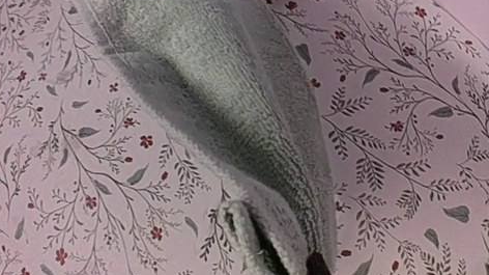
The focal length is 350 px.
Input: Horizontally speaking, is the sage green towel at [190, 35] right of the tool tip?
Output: nope
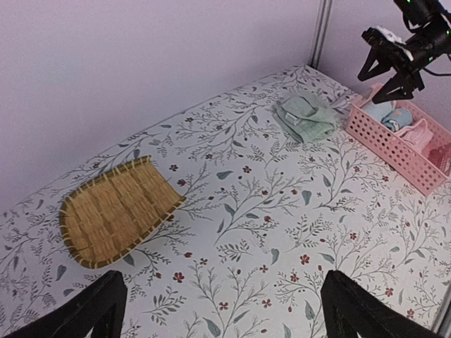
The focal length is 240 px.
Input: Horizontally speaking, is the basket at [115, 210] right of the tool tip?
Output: nope
